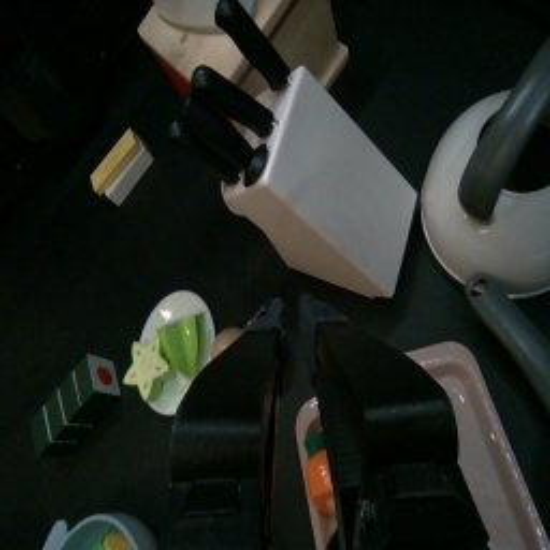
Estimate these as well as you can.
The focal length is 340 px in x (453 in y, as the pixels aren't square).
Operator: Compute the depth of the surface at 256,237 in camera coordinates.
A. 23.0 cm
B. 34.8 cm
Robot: B. 34.8 cm
